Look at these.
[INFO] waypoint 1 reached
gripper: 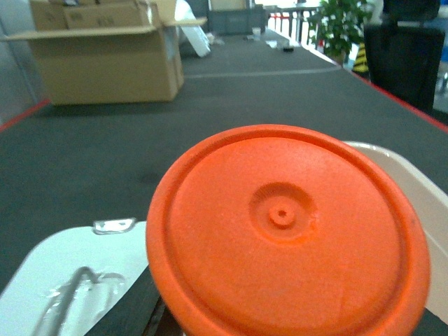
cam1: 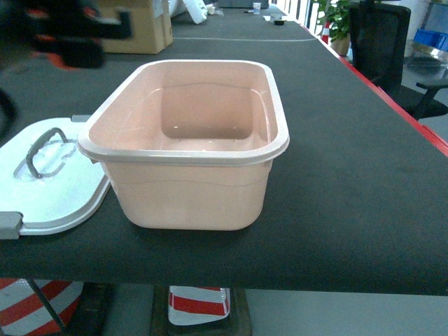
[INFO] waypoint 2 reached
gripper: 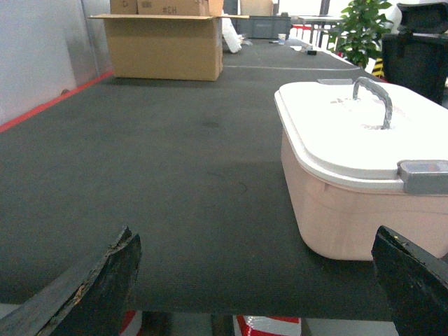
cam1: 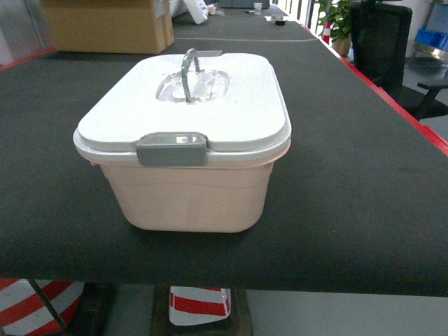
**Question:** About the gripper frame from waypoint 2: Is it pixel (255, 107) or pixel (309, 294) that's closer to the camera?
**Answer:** pixel (309, 294)

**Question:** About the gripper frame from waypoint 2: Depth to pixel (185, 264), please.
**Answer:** 37 cm

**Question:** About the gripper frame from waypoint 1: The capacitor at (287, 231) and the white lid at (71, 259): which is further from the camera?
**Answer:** the white lid

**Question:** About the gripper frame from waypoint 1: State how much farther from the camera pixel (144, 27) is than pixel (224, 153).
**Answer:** 81 cm

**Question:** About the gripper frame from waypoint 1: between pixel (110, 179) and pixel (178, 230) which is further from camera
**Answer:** pixel (110, 179)

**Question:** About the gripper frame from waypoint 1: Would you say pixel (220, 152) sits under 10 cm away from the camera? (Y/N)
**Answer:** Y

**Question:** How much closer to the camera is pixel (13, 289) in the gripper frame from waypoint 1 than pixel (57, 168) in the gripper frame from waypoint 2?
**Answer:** 19 cm

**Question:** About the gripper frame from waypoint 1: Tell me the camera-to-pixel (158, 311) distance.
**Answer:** 7 cm

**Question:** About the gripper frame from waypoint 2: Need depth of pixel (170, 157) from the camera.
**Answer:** 61 cm

